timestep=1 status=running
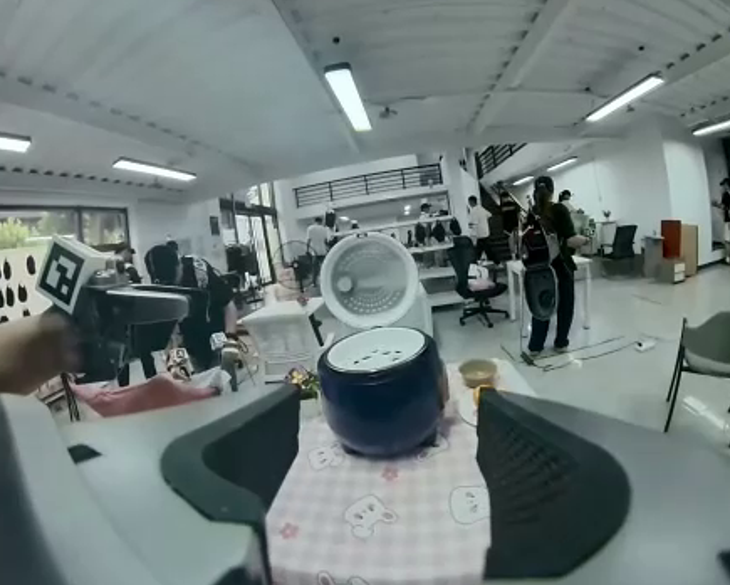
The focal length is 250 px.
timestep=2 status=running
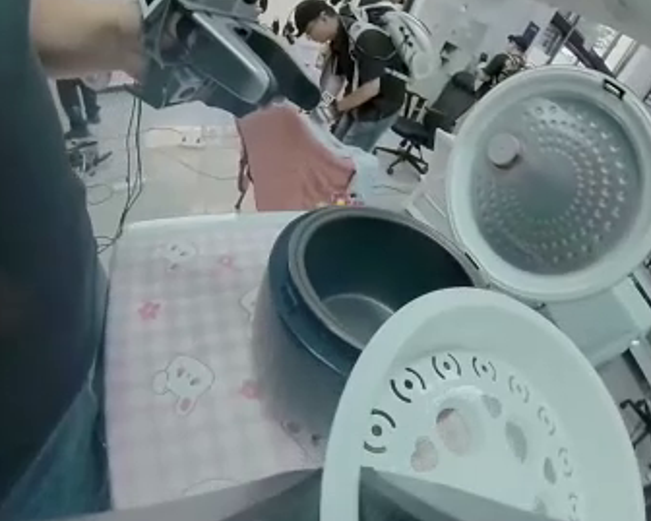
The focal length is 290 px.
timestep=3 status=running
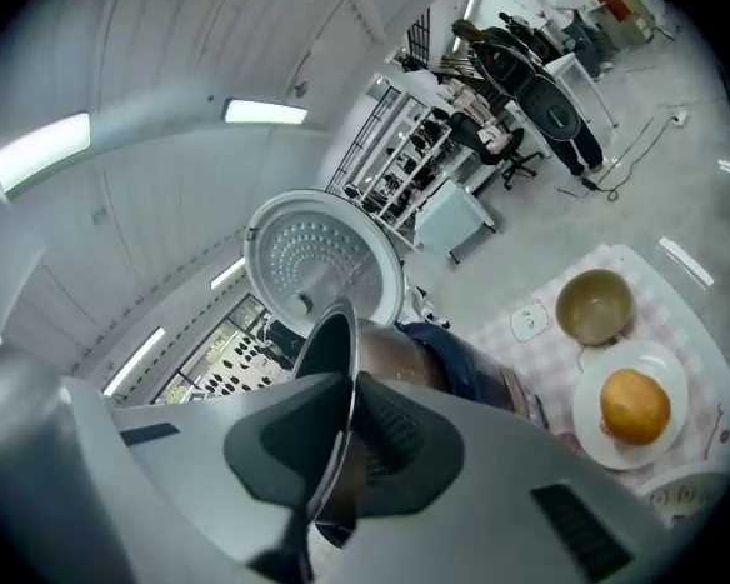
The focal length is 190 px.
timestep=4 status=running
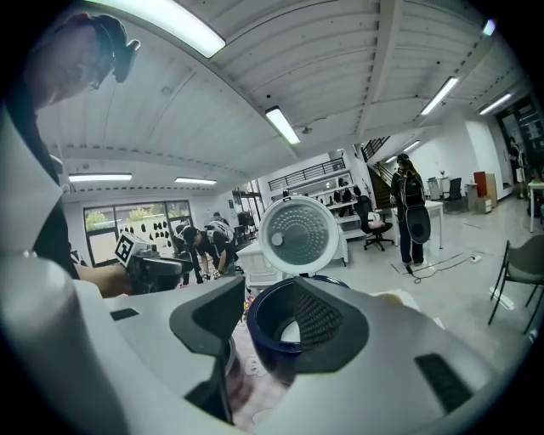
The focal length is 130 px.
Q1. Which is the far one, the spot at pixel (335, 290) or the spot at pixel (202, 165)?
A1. The spot at pixel (202, 165)

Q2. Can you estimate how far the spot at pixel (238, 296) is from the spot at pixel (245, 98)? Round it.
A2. 2.0 meters

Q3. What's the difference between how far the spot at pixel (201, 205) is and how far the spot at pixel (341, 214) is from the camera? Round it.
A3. 1.1 meters

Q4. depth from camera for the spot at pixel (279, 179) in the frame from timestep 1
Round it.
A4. 4.1 meters

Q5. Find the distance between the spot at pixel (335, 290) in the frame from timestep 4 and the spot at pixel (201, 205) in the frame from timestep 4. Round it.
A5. 5.2 meters

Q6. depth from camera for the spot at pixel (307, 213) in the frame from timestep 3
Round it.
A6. 0.2 meters

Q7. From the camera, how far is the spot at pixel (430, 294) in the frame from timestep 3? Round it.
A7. 2.2 meters

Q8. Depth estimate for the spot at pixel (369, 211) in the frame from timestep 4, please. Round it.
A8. 2.4 meters

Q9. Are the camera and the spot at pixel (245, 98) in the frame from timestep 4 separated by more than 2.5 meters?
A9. No

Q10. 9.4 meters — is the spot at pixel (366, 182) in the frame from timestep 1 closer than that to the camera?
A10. Yes

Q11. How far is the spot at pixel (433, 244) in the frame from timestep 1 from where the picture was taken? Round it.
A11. 3.5 meters

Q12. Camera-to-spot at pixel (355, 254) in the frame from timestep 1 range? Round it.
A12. 0.7 meters

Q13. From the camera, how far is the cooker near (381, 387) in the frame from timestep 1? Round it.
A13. 0.5 meters

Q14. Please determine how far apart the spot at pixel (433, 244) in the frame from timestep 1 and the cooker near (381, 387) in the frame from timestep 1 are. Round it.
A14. 3.3 meters

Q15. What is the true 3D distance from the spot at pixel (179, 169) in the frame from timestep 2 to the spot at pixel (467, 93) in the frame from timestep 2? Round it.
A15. 2.7 meters

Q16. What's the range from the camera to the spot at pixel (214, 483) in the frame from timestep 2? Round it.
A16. 0.3 meters

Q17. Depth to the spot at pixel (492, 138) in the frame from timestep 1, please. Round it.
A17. 3.3 meters

